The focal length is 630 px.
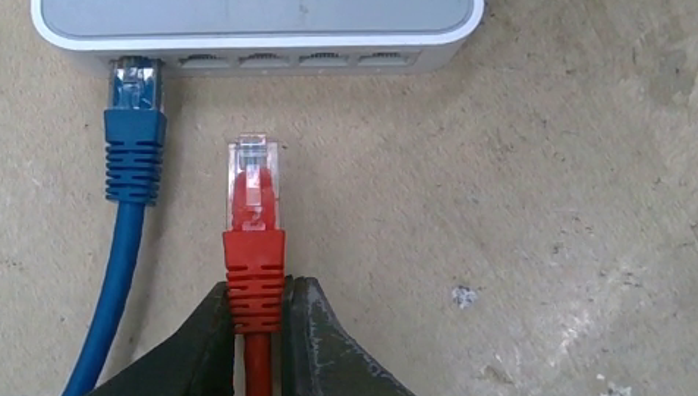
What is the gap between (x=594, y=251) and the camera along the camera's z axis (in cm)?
16.5

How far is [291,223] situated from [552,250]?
0.218 feet

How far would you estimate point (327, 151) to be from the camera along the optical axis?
6.34 inches

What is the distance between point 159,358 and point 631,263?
12.2cm

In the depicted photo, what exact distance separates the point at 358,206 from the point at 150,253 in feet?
0.175

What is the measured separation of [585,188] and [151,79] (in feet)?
0.367

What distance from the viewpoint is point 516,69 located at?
168mm

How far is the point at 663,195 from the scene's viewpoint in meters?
0.168

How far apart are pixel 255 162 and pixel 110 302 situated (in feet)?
0.155

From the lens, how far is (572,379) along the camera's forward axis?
0.527 feet

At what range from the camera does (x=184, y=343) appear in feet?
0.337

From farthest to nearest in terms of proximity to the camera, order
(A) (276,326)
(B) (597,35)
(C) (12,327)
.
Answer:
1. (B) (597,35)
2. (C) (12,327)
3. (A) (276,326)

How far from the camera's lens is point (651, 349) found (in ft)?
0.536

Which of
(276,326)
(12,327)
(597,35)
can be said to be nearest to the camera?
(276,326)

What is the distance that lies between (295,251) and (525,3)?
0.090 metres

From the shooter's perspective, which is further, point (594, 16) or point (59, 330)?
point (594, 16)

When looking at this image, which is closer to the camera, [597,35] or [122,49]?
[122,49]

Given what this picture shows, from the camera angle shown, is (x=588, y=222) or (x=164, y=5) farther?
(x=588, y=222)

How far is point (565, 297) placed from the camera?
0.163 metres

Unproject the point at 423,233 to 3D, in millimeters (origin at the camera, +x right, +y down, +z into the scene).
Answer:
(18, 9, 161)

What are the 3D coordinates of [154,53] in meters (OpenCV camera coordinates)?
(-0.045, -0.033, 0.141)

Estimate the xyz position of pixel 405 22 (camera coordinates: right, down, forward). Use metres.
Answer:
(0.012, -0.040, 0.144)

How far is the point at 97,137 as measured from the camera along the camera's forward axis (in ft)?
0.511
